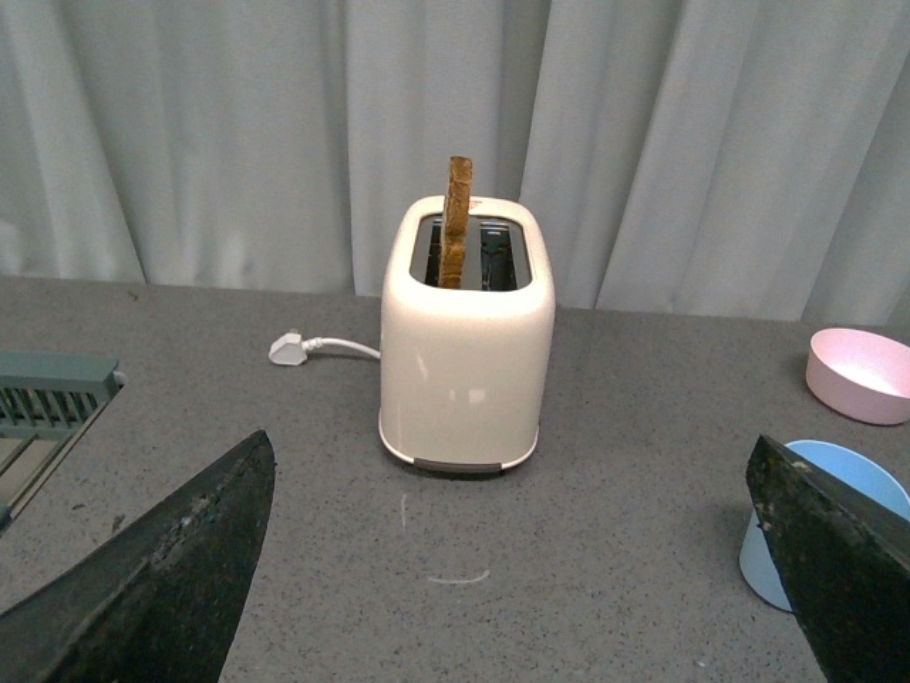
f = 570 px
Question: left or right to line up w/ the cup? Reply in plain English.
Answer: Right, no doubt.

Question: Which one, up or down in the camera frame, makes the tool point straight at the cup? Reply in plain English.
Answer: In the picture, down.

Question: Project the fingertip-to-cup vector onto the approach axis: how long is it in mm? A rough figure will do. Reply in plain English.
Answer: About 224 mm, forward only.

